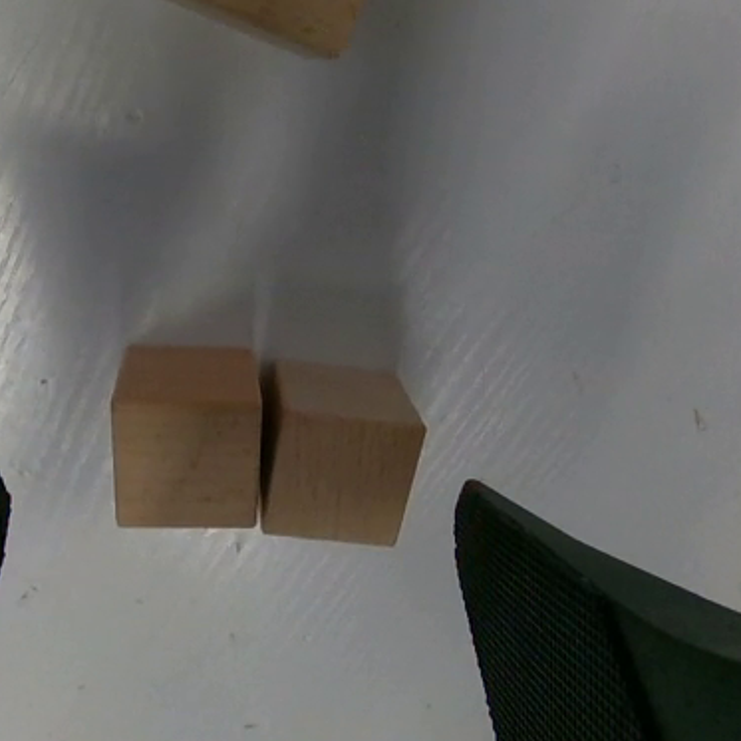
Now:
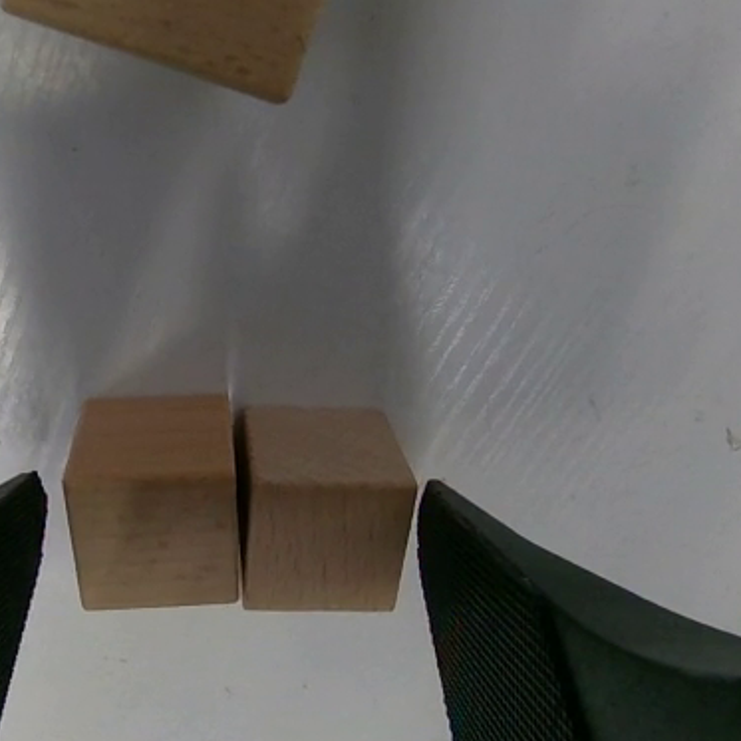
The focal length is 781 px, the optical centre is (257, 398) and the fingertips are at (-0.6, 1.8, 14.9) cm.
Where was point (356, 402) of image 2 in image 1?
[369, 364]
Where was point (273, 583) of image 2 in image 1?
[291, 508]
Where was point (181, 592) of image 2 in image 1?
[206, 515]
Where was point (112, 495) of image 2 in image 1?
[151, 415]
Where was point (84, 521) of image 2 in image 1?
[125, 438]
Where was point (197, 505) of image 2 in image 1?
[226, 431]
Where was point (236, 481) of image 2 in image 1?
[262, 412]
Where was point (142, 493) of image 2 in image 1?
[178, 416]
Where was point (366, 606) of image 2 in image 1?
[372, 540]
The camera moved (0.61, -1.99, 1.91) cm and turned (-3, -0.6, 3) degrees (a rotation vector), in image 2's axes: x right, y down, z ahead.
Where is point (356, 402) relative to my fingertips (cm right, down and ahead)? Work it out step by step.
Match in image 1: (369, 364)
Lens distortion: small
Corrected for the turn = (369, 364) rotated by (3, 0.6, -3) degrees = (375, 317)
Shift in y = 317 - 402 = -85 px
Pixels from centre = 317 - 398 = -81 px
Depth = (focal length · move down - pixels from centre · move ahead) / shift = (781 · (-1.99) - (-81) · 1.91) / (-85) = (-1554.19 - (-154.71)) / (-85) = -1399.48 / (-85) = 16.5 cm
Right of the camera = (x - centre x) · depth / focal length = (356 - 257) · 16.5 / 781 = 2.1 cm
Down from the camera = (y - centre y) · depth / focal length = (402 - 398) · 16.5 / 781 = 0.1 cm
From the fingertips = (right, down, depth) - fingertips = (2.1, 0.1, 16.5) - (-0.6, 1.8, 14.9) = (2.7, -1.7, 1.6) cm
Between the fingers? no
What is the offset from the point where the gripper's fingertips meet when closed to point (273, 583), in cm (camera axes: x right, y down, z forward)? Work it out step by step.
Match in image 1: (291, 508)
Lens distortion: small
Corrected for the turn = (291, 508) rotated by (3, 0.6, -3) degrees = (304, 465)
Shift in y = 465 - 583 = -118 px
Pixels from centre = 465 - 398 = 67 px
Depth = (focal length · move down - pixels from centre · move ahead) / shift = (781 · (-1.99) - 67 · 1.91) / (-118) = (-1554.19 - 127.97) / (-118) = -1682.16 / (-118) = 14.3 cm
Right of the camera = (x - centre x) · depth / focal length = (273 - 257) · 14.3 / 781 = 0.3 cm
Down from the camera = (y - centre y) · depth / focal length = (583 - 398) · 14.3 / 781 = 3.4 cm
From the fingertips = (right, down, depth) - fingertips = (0.3, 3.4, 14.3) - (-0.6, 1.8, 14.9) = (0.9, 1.6, -0.6) cm
Between the fingers? yes
